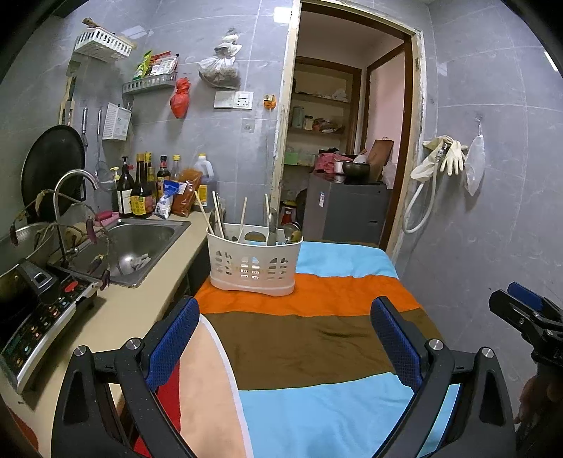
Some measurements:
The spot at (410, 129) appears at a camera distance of 0.926 m.
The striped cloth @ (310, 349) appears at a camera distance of 0.319 m.
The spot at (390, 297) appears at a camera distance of 0.475 m.
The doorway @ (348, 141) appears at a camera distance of 2.034 m.
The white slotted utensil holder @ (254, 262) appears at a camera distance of 0.408 m.
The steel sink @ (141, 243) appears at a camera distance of 0.737 m.
